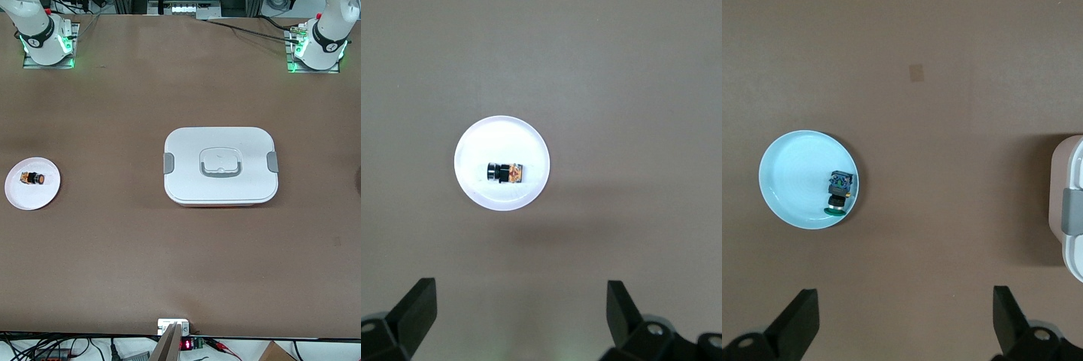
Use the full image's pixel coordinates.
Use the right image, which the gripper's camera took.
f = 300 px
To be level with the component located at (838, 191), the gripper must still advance 365 mm.
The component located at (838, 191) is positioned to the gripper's left.
